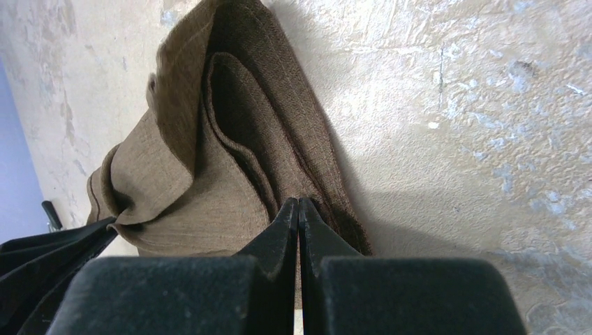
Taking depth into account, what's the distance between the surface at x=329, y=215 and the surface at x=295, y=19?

89 millimetres

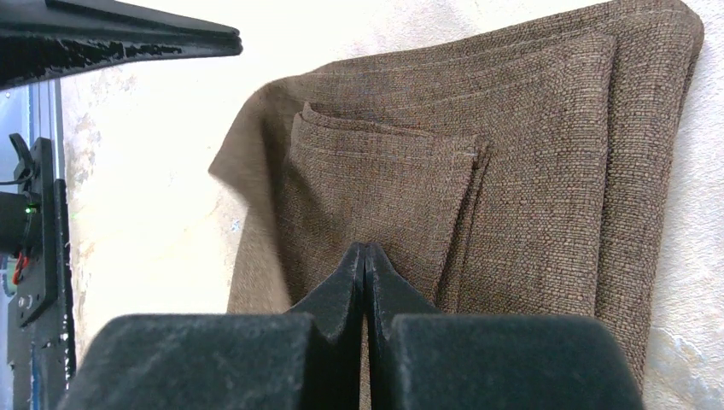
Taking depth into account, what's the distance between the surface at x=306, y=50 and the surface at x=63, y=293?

322 millimetres

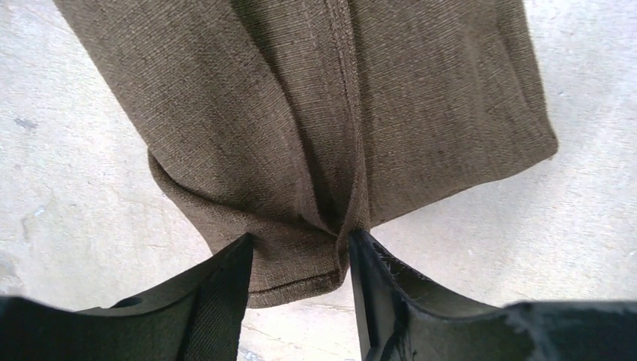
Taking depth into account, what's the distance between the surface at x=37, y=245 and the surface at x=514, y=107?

264 millimetres

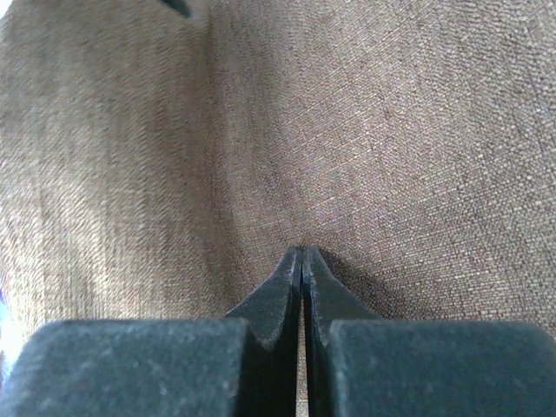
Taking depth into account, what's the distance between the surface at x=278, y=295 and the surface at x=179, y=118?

91 millimetres

